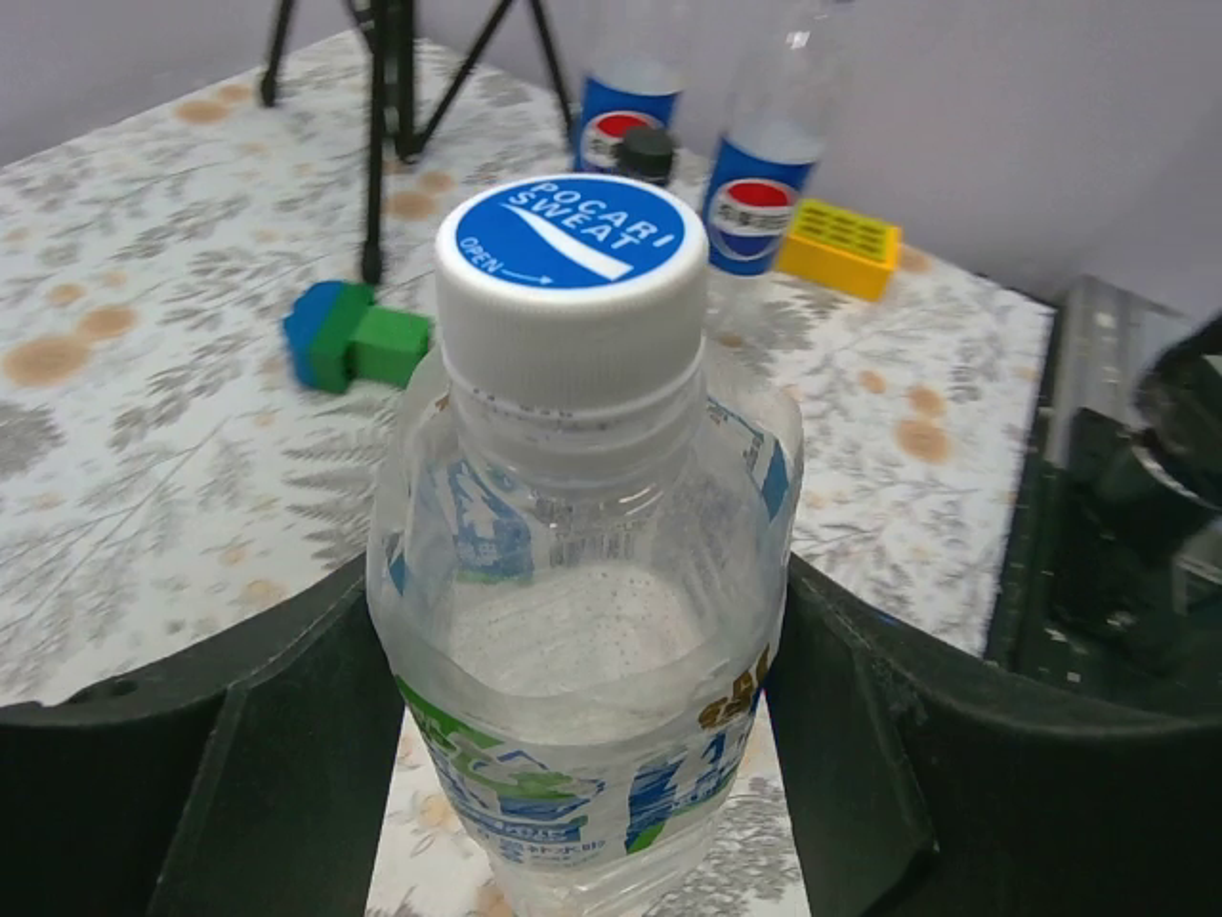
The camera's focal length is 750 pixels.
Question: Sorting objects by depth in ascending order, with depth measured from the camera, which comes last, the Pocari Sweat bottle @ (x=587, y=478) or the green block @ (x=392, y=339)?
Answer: the green block

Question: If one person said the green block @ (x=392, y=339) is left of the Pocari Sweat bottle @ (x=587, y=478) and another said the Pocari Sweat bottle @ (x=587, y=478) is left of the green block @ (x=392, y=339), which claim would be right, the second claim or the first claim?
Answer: the first claim

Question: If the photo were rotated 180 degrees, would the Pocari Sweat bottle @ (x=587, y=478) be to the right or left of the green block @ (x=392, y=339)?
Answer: left

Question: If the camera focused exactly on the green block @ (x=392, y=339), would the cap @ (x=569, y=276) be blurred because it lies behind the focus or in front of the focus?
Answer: in front of the focus

